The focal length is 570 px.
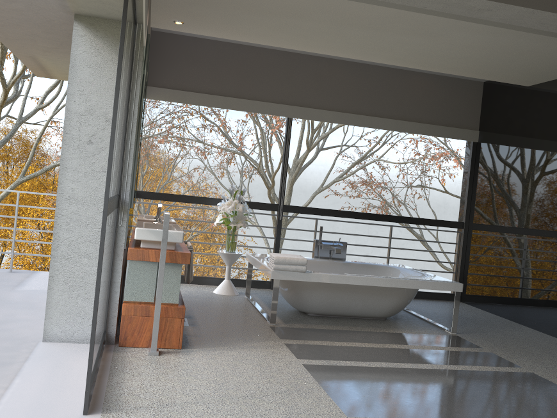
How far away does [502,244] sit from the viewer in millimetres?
7013

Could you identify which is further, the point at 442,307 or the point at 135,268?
the point at 442,307

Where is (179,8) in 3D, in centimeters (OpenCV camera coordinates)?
(-89, -181, 507)

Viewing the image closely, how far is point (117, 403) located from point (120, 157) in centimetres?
152

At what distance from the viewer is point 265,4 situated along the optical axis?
15.6 feet

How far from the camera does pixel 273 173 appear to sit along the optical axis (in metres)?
19.8

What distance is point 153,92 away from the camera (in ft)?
22.0

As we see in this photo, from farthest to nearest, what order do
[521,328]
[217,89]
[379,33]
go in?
[217,89] → [521,328] → [379,33]

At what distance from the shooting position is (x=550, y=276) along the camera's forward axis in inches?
243

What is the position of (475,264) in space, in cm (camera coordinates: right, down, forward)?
(259, 72, 754)

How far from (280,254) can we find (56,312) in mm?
2171

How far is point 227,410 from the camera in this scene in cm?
309

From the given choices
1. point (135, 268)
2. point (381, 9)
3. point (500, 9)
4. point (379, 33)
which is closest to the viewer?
point (500, 9)

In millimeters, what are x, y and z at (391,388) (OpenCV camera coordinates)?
(740, 1179, 3763)

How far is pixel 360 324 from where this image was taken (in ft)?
18.6

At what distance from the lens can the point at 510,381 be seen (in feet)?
13.8

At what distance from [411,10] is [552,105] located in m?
2.68

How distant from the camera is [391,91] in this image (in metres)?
7.42

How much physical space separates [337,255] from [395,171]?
3094mm

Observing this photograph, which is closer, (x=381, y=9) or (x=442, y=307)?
(x=381, y=9)

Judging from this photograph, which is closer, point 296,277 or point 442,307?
point 296,277

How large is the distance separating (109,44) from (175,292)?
6.06 feet

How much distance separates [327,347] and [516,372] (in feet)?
4.82
